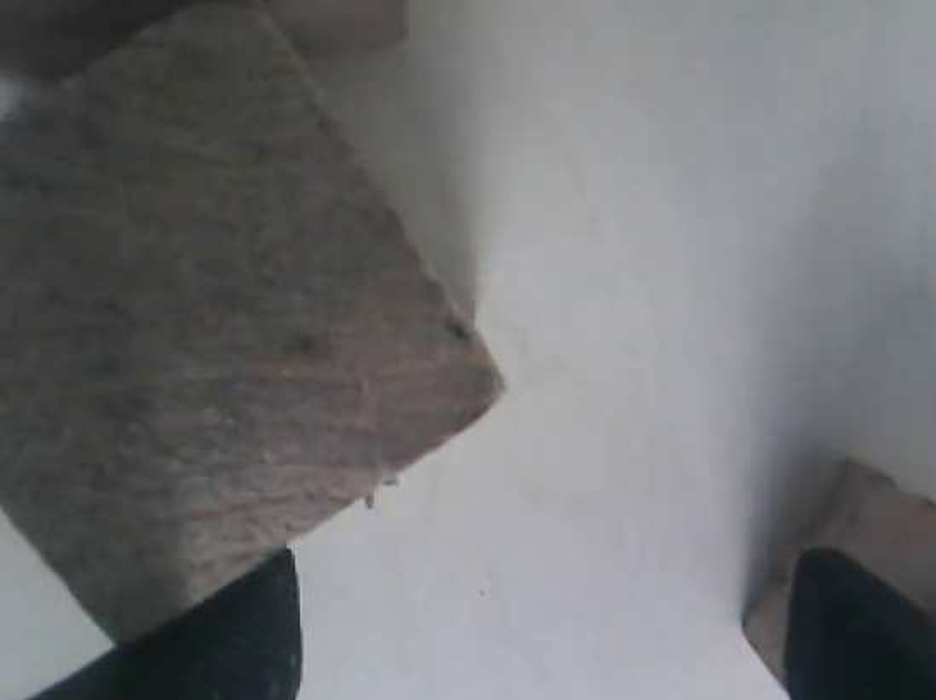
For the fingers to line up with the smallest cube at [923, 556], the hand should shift 5.8 centimeters to the right.
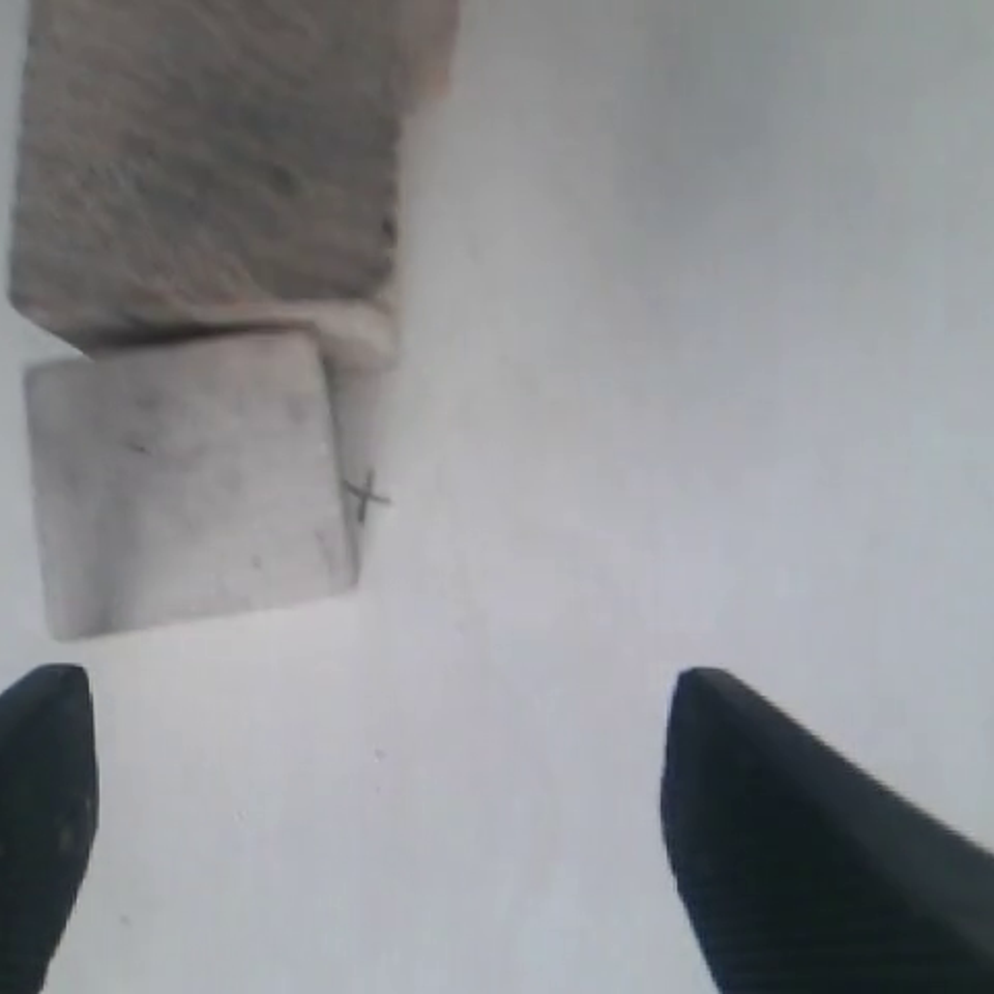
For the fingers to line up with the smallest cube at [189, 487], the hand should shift 2.4 centimeters to the left.
